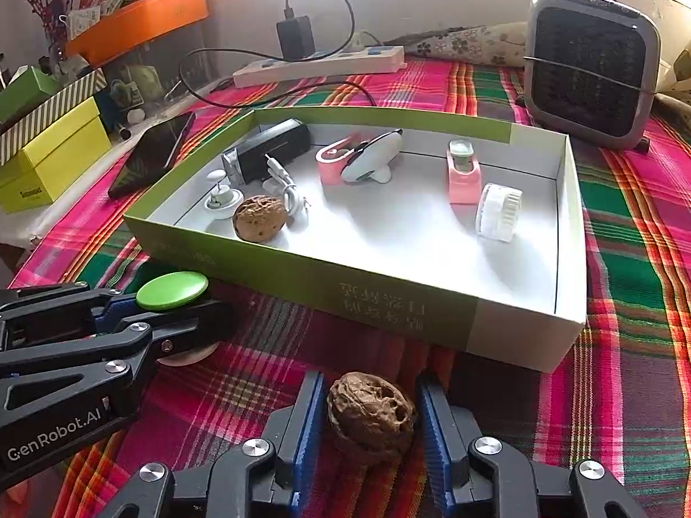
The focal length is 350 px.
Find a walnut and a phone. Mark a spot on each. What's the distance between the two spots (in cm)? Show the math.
Walnut: pixel (370, 415), depth: about 9.8 cm
Phone: pixel (153, 157), depth: about 29.3 cm
Difference in the image plane: about 28.4 cm
Depth difference = 29.3 - 9.8 = 19.5 cm
Distance = sqrt(difference in the image plane^2 + depth difference^2) = sqrt(28.4^2 + 19.5^2) = 34.5 cm
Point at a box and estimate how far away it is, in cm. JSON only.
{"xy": [386, 257], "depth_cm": 17.2}
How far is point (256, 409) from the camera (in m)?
0.129
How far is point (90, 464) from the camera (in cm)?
11.3
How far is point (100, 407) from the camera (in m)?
0.074
